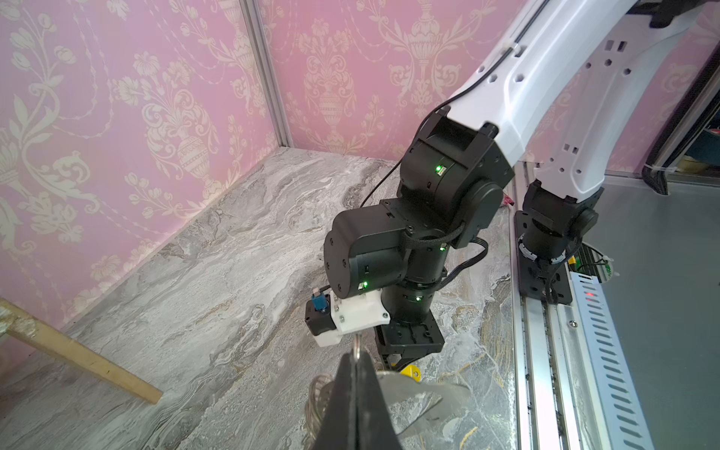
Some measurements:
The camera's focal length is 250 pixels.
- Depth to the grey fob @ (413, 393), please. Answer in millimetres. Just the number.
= 328
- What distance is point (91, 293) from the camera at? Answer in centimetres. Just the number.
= 49.4
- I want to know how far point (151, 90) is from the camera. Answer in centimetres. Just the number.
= 52.6
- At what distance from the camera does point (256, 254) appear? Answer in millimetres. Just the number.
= 528
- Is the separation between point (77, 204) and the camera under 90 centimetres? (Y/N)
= Y
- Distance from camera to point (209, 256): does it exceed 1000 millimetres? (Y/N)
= N
